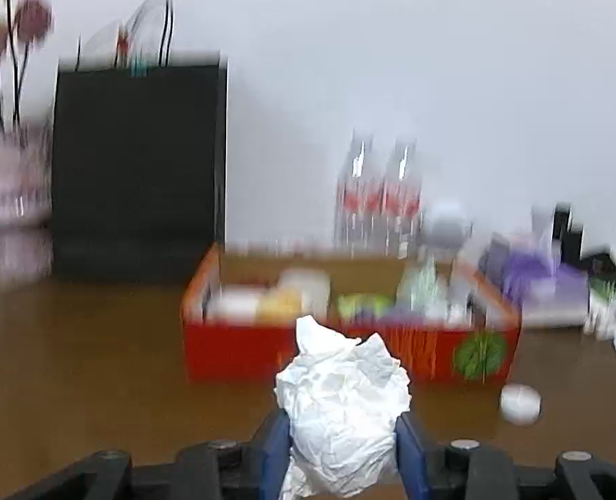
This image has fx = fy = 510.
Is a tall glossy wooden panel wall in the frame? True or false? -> False
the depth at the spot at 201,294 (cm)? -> 52.2 centimeters
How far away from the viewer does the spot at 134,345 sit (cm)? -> 52.8 centimeters
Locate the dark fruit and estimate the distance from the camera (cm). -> I don't see the dark fruit anywhere in the frame.
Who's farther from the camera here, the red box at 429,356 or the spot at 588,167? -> The spot at 588,167
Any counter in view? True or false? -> True
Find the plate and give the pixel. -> This photo doesn't show any plate.
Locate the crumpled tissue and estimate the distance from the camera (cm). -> 342,419, 13.3 centimeters
